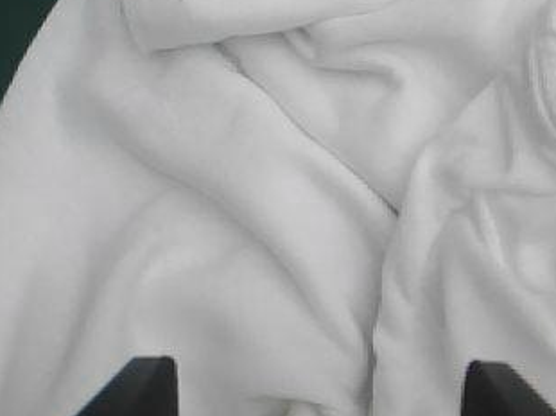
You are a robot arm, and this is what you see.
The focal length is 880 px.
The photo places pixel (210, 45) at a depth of 231mm.
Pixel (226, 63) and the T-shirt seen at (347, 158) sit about 42mm from each other.
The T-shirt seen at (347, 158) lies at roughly 214mm from the camera.
